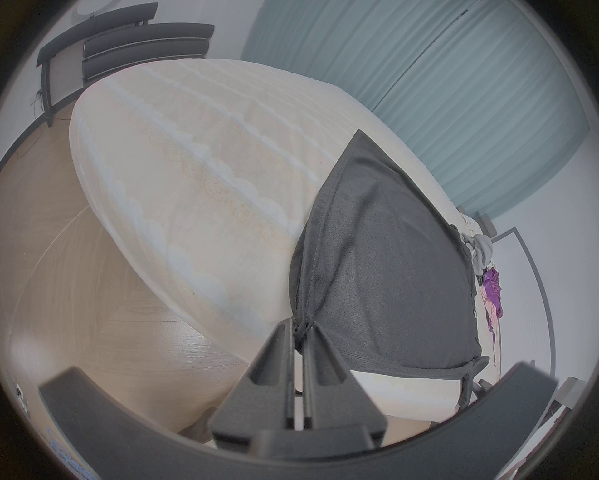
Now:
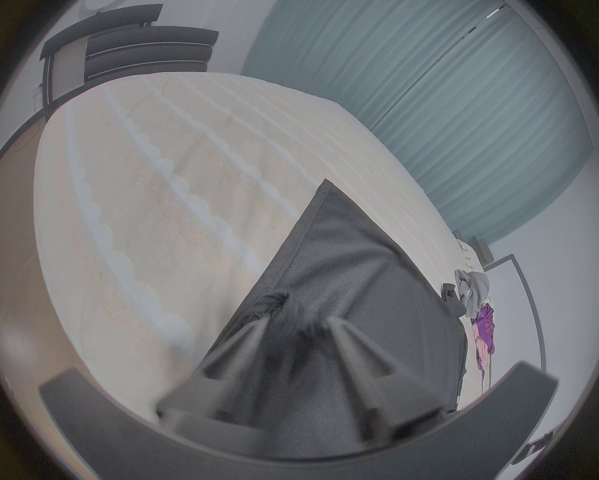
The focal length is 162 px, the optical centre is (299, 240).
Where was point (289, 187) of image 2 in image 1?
[324, 141]
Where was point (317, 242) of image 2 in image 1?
[352, 175]
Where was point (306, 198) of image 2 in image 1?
[337, 150]
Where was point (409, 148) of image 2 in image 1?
[409, 127]
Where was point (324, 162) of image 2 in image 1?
[342, 130]
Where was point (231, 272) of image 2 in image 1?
[304, 181]
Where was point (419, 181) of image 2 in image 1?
[421, 159]
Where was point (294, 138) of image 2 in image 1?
[316, 111]
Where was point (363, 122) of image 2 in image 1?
[364, 105]
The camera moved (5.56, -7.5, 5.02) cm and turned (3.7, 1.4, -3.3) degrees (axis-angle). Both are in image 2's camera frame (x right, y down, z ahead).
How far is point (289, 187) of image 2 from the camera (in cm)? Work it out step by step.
Same point in image 1: (324, 141)
Lens distortion: too large to triangulate
Depth ≈ 19.6 cm
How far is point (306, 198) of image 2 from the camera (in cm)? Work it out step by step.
Same point in image 1: (337, 150)
Lens distortion: too large to triangulate
Depth ≈ 20.4 cm
